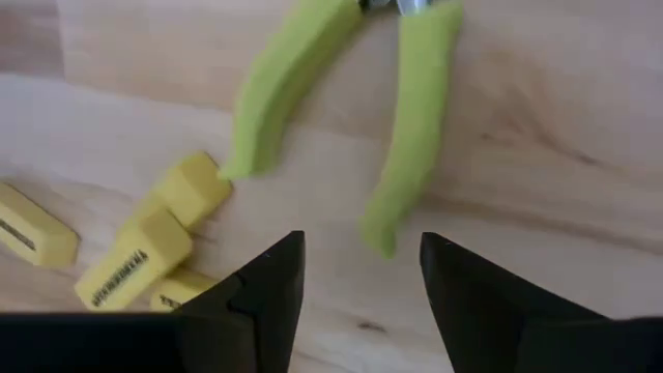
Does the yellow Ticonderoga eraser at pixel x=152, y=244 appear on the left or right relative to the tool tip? I'm going with left.
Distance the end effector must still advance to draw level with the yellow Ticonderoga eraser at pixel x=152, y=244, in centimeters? 1.5 centimeters or so.
